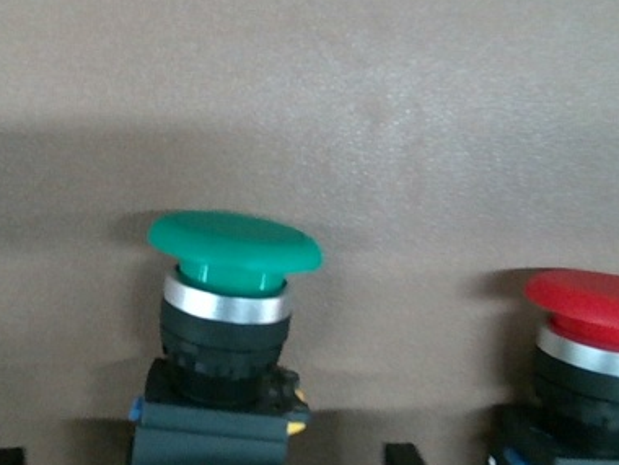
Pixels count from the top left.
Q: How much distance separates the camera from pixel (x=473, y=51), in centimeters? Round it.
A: Its depth is about 16 centimeters.
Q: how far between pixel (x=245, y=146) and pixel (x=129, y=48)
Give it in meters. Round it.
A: It's about 0.04 meters.
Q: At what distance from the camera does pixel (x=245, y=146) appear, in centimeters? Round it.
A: The depth is 15 centimeters.
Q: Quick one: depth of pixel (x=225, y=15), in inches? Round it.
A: Close to 6 inches.
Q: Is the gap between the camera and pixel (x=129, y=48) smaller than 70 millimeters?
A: No.
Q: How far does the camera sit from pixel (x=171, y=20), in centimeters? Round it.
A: 15 centimeters.
